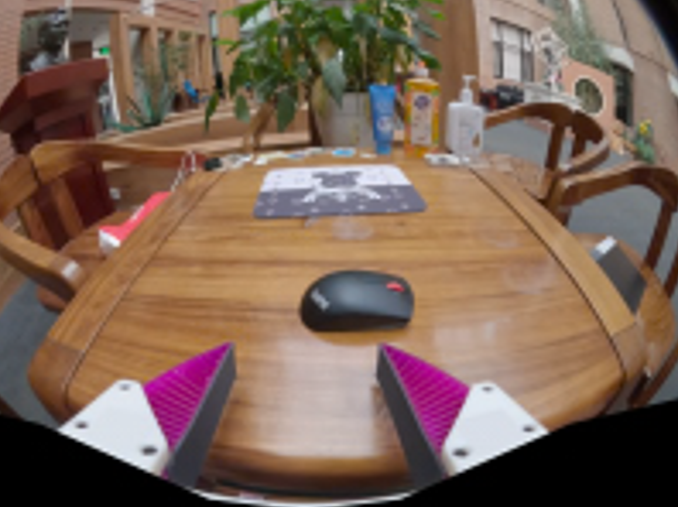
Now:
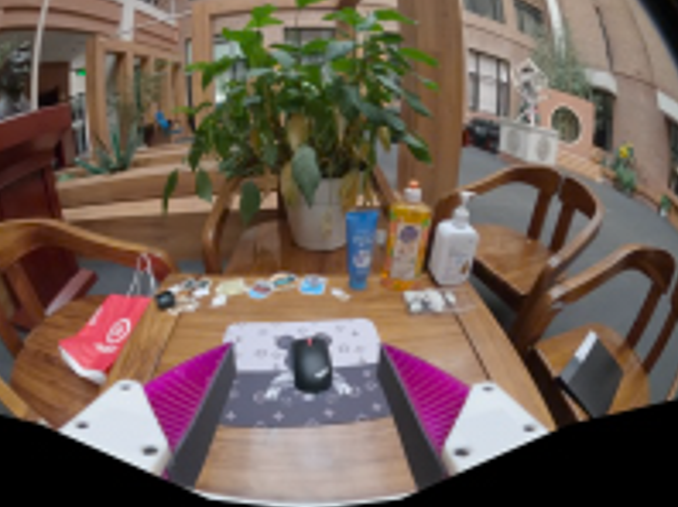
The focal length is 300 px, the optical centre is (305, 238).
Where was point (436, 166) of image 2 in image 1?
hidden
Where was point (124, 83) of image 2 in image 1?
[150, 55]
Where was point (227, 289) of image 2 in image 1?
[268, 156]
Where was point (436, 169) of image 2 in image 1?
hidden
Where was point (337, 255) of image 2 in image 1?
hidden
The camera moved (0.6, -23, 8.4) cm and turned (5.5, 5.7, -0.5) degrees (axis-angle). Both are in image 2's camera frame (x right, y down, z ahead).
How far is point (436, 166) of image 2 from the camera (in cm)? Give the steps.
In image 1: hidden, so can't triangulate
Depth by eye ~ 155.4 cm
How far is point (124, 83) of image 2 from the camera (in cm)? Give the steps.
In image 1: (150, 55)
Lens distortion: too large to triangulate
Depth by eye ~ 459.6 cm
